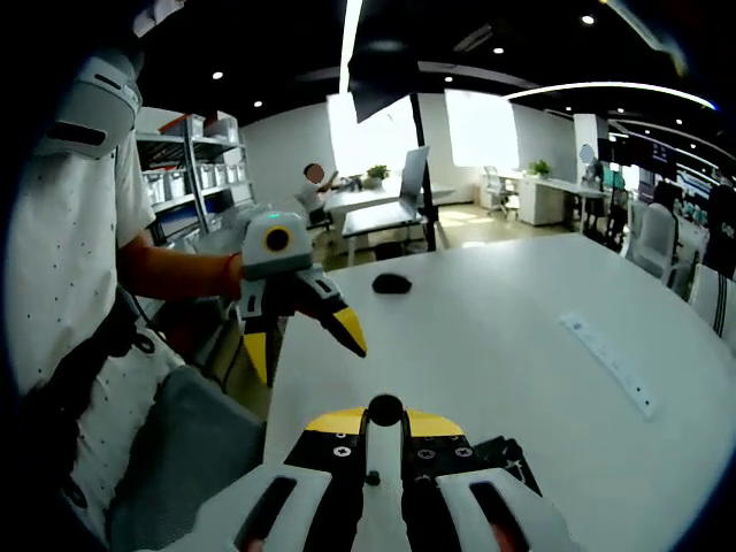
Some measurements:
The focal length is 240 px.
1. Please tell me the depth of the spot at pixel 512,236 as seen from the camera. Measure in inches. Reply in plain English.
Seen from the camera, the spot at pixel 512,236 lies at a depth of 117.7 in.
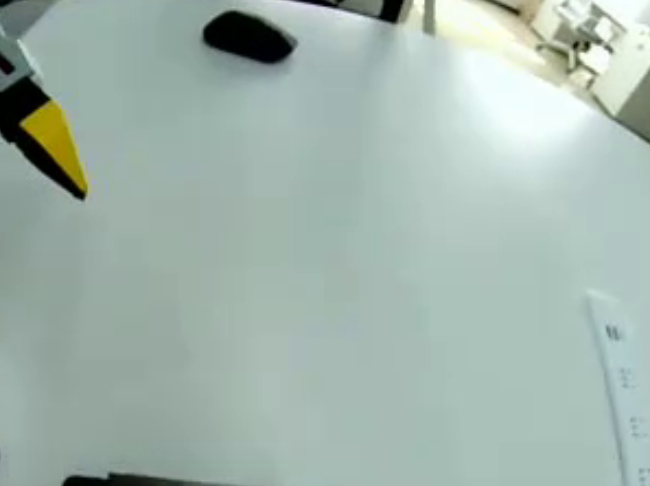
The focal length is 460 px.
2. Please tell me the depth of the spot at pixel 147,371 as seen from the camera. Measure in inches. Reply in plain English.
Seen from the camera, the spot at pixel 147,371 lies at a depth of 8.8 in.
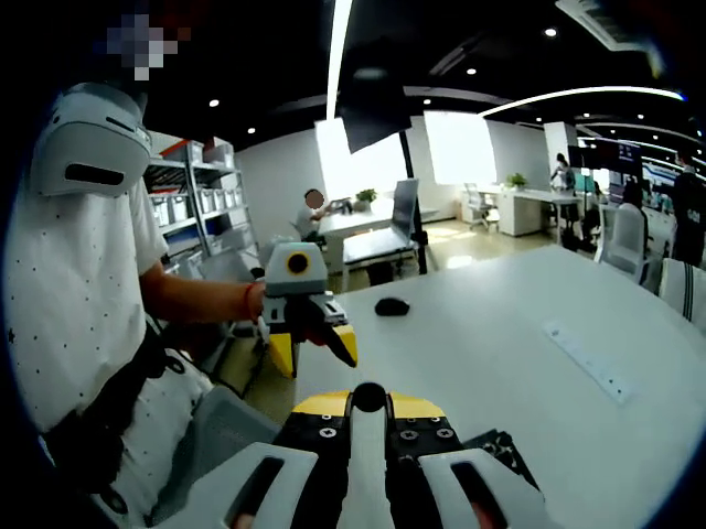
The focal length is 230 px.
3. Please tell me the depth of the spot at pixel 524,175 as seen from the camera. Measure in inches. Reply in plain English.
Seen from the camera, the spot at pixel 524,175 lies at a depth of 173.8 in.
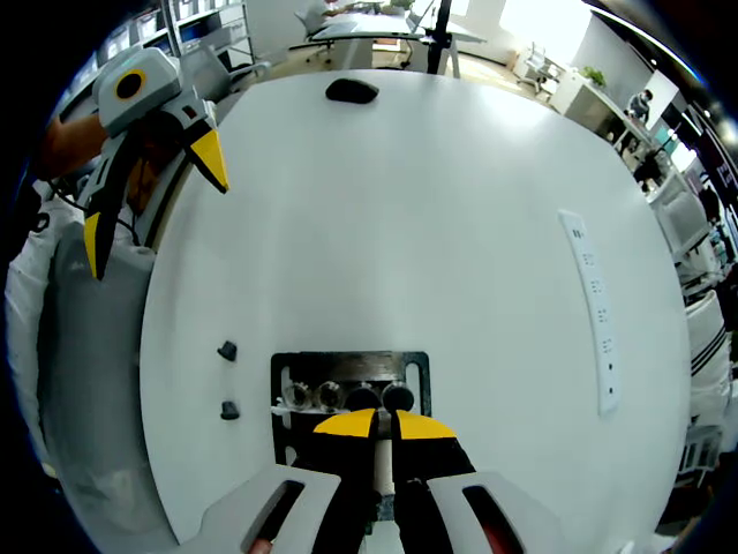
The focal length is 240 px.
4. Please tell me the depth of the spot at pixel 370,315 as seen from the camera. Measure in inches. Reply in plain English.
Seen from the camera, the spot at pixel 370,315 lies at a depth of 8.7 in.
